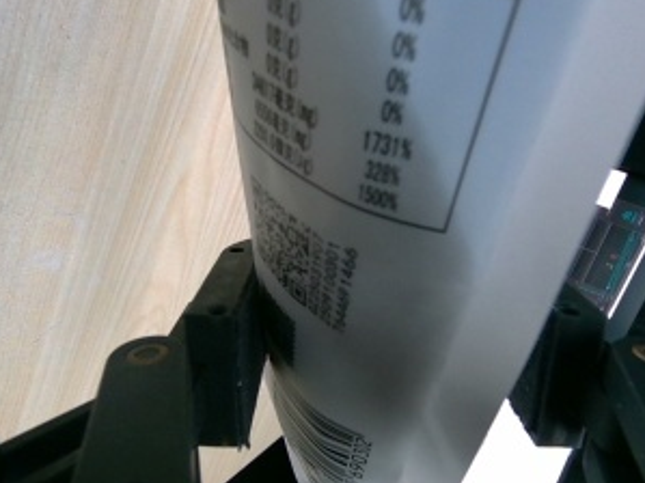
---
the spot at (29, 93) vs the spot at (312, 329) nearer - the spot at (312, 329)
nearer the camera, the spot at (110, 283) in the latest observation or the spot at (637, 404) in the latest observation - the spot at (637, 404) in the latest observation
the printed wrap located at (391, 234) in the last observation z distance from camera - 2.2 inches
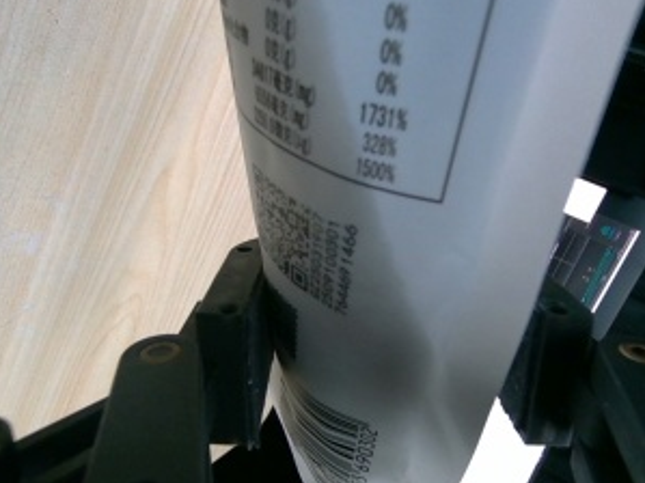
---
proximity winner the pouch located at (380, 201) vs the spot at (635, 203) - the pouch located at (380, 201)
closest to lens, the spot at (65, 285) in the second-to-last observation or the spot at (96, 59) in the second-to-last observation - the spot at (96, 59) in the second-to-last observation
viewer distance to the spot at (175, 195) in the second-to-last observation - 9.2 inches
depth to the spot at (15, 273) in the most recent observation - 7.3 inches
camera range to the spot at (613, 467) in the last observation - 2.6 inches
